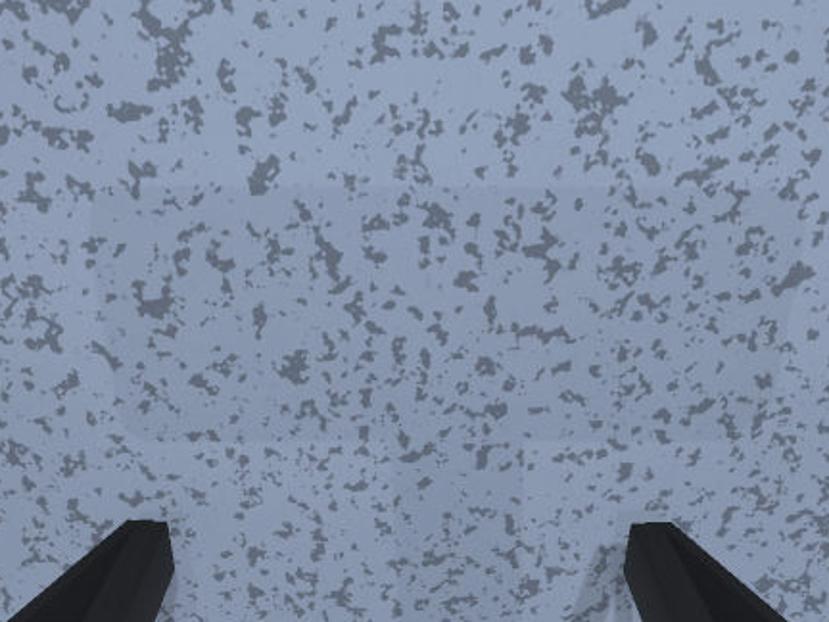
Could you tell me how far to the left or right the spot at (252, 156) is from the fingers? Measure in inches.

Left by 0.6 in.

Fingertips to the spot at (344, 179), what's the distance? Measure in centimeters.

Roughly 4.2 cm.

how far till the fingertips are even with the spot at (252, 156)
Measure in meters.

Roughly 0.007 m.

